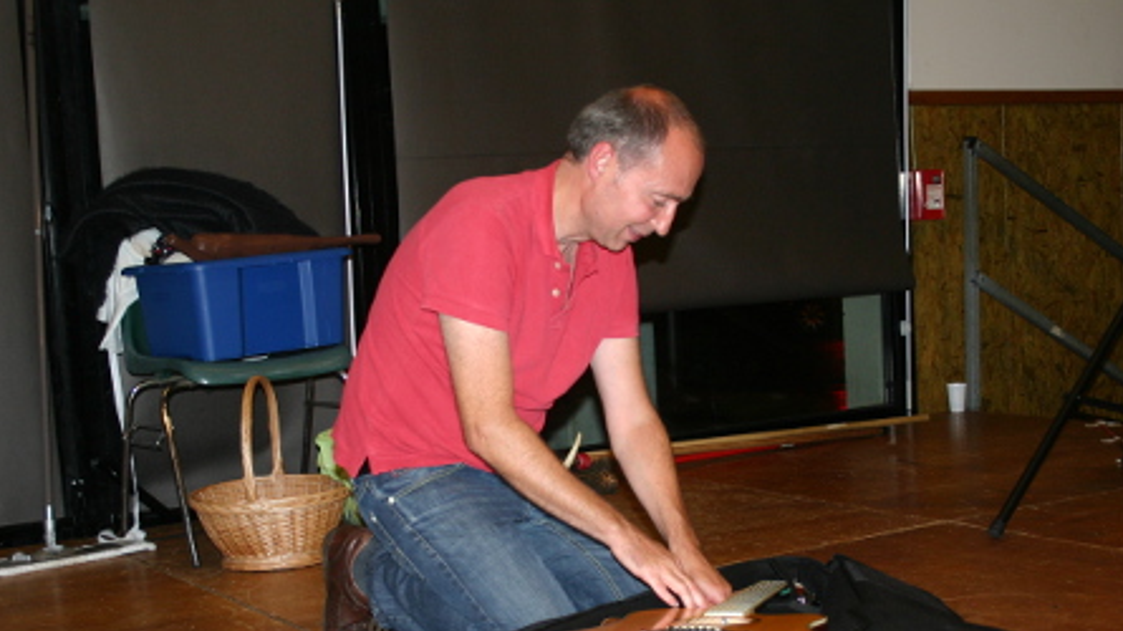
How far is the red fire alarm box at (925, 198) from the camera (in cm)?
612.9
